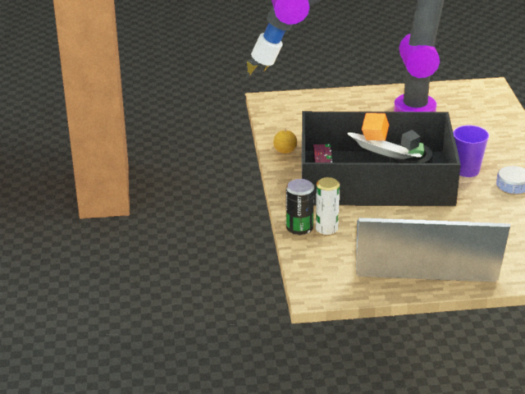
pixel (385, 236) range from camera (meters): 2.43
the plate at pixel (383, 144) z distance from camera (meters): 2.92
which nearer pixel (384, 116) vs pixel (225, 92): pixel (384, 116)
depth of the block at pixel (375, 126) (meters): 2.85
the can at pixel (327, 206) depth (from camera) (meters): 2.63
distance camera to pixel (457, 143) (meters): 2.84
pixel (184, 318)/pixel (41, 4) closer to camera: pixel (184, 318)
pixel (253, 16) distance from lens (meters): 5.53
